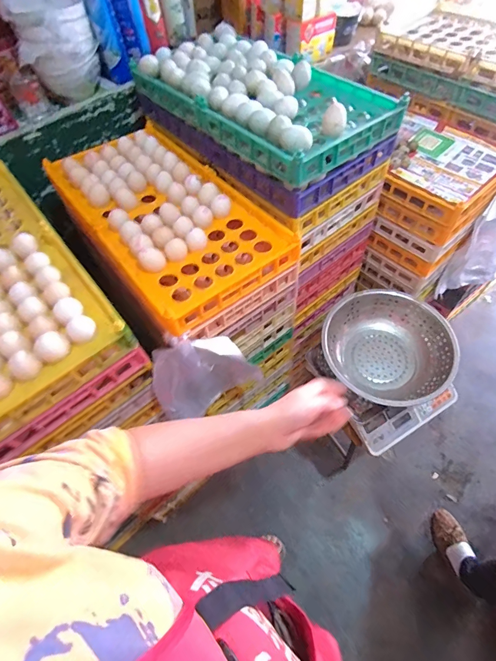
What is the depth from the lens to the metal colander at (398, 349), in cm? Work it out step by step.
Edge pixels: (321, 348), (459, 348)
Actual size across the view ≈ 36.0 cm
Apparent size = 459 - 321 = 138 px
Focal length ≈ 350 px
Distance = focal length · actual size / apparent size = 350 · 36.0 / 138 = 91.3 cm
